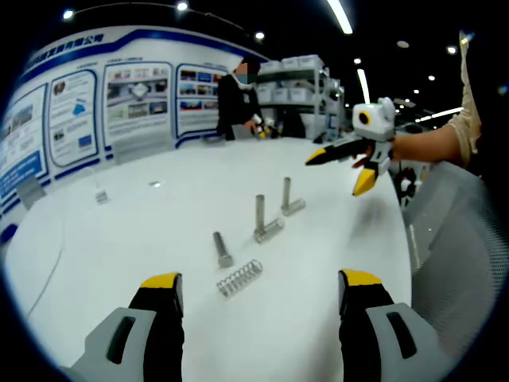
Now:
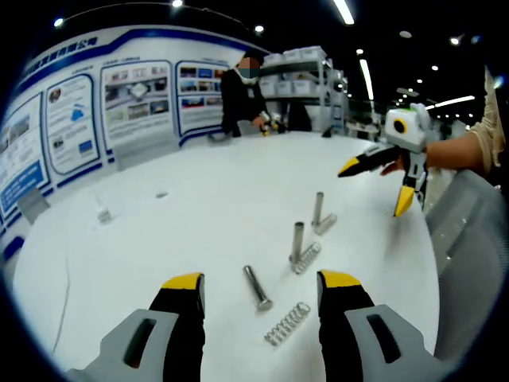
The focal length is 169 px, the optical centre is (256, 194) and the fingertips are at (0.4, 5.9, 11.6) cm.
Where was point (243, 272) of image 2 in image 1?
[213, 237]
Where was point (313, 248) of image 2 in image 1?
[277, 223]
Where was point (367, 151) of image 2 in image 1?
[335, 143]
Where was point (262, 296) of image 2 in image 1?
[223, 252]
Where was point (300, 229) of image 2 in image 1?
[261, 201]
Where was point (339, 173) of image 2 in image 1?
[307, 161]
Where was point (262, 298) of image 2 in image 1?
[224, 253]
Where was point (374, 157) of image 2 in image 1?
[341, 148]
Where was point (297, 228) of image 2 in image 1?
[258, 201]
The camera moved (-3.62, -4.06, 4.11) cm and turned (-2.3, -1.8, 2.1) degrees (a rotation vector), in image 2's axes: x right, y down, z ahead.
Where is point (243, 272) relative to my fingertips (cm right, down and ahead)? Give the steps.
Match in image 1: (213, 237)
Lens distortion: too large to triangulate
Estimated depth ≈ 19.1 cm
Right of the camera ≈ -1.6 cm
Down from the camera ≈ 9.5 cm
From the fingertips = (right, down, depth) − fingertips = (-1.6, 9.5, 19.1) − (0.4, 5.9, 11.6) = (-2.0, 3.6, 7.5) cm
Between the fingers? no
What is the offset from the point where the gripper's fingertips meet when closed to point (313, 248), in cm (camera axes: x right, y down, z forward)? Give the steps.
Match in image 1: (277, 223)
Lens distortion: too large to triangulate
Estimated depth ≈ 20.9 cm
Right of the camera ≈ 7.6 cm
Down from the camera ≈ 7.2 cm
From the fingertips = (right, down, depth) − fingertips = (7.6, 7.2, 20.9) − (0.4, 5.9, 11.6) = (7.2, 1.3, 9.3) cm
Between the fingers? no
